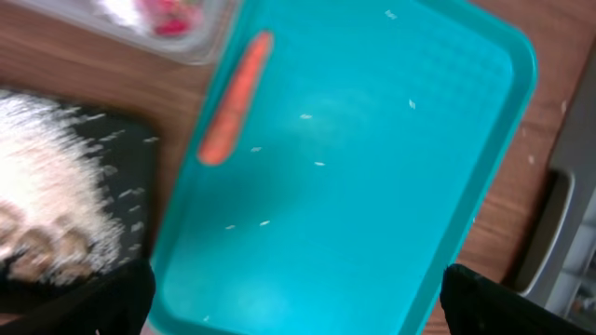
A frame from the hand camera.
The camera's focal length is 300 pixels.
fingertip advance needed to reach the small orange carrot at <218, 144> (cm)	17.2
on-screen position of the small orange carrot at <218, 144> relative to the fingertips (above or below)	above
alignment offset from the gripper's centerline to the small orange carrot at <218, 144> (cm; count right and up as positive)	-6.9, -2.4
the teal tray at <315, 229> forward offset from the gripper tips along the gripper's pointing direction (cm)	18.4
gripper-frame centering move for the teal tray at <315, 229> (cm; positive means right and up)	+1.7, -12.4
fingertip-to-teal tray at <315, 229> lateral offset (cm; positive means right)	+1.7
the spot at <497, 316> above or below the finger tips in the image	below
